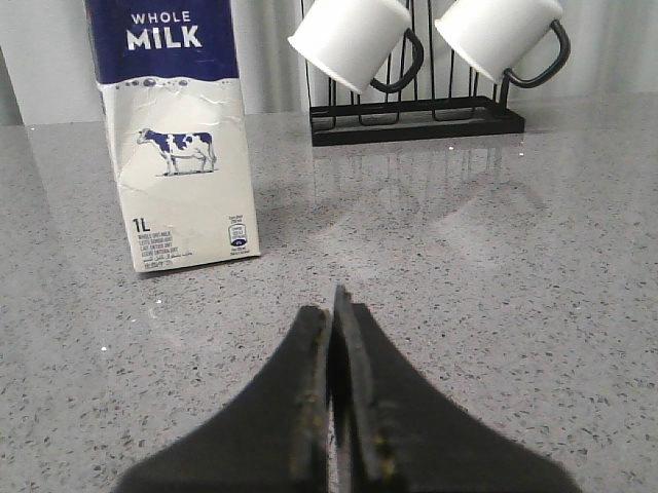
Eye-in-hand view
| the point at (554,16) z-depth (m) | 0.466 |
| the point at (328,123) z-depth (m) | 0.593 |
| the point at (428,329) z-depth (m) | 0.248 |
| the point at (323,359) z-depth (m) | 0.083 |
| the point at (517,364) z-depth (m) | 0.223 |
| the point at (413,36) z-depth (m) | 0.490 |
